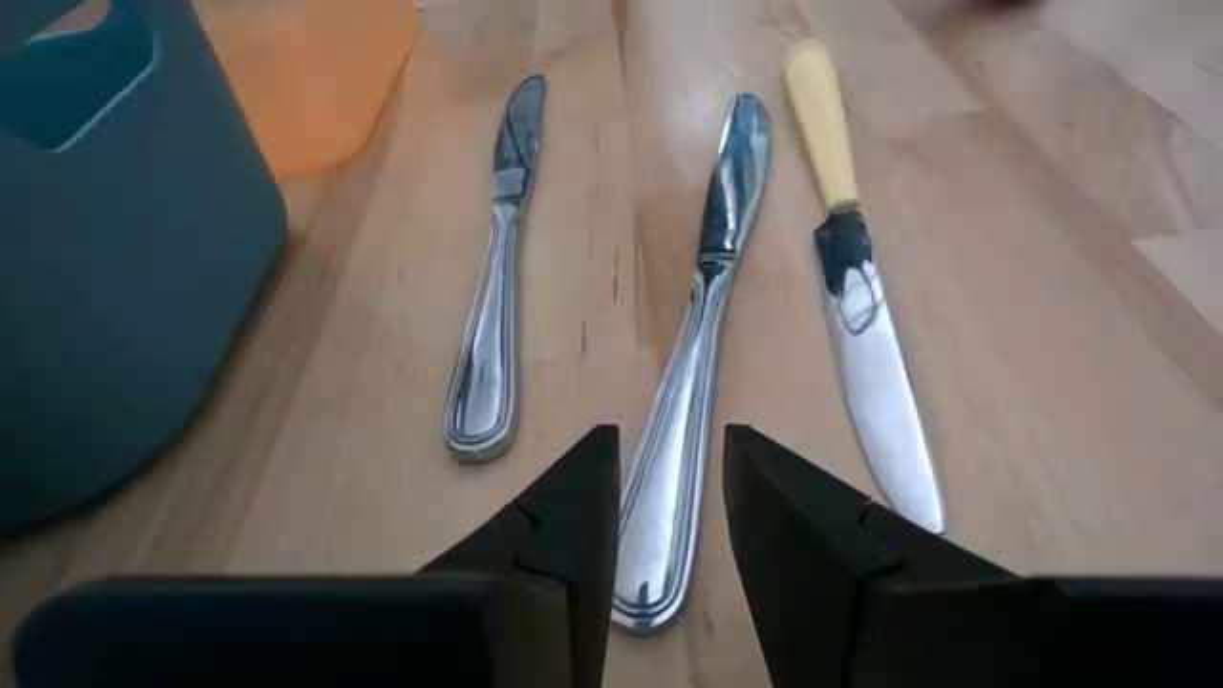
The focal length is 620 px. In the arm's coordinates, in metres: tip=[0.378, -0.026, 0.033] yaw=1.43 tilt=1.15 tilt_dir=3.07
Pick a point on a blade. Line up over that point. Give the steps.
Blade: pixel (736, 184)
Spot straight below the gripper: (691, 557)
Error right in the picture ≈ 0.029 m
Error up in the picture ≈ 0.130 m
Picture right, in the arm's axes = (cos(yaw), sin(yaw)) = (cos(1.43), sin(1.43)) = (0.140, 0.990)
Picture up, in the arm's axes = (-sin(yaw), cos(yaw)) = (-0.990, 0.140)
Move = error right × picture right + error up × picture up = 0.029 × (0.140, 0.990) + 0.130 × (-0.990, 0.140) = (-0.125, 0.047) m
New position = tip + move = (0.378, -0.026) + (-0.125, 0.047) = (0.253, 0.021) m
Length of the move = √((-0.125)² + 0.047²) = 0.134 m
Already lined up (within 0.02 m)? 0.134 ≥ 0.02, so no
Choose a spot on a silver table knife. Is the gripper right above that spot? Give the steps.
Silver table knife: pixel (876, 385)
Spot straight below the gripper: (691, 557)
Error right in the picture ≈ 0.052 m
Error up in the picture ≈ 0.042 m
Picture right, in the arm's axes = (cos(yaw), sin(yaw)) = (cos(1.43), sin(1.43)) = (0.140, 0.990)
Picture up, in the arm's axes = (-sin(yaw), cos(yaw)) = (-0.990, 0.140)
Move = error right × picture right + error up × picture up = 0.052 × (0.140, 0.990) + 0.042 × (-0.990, 0.140) = (-0.034, 0.057) m
New position = tip + move = (0.378, -0.026) + (-0.034, 0.057) = (0.344, 0.031) m
Length of the move = √((-0.034)² + 0.057²) = 0.066 m
Lined up (within 0.02 m)? 0.066 ≥ 0.02, so no
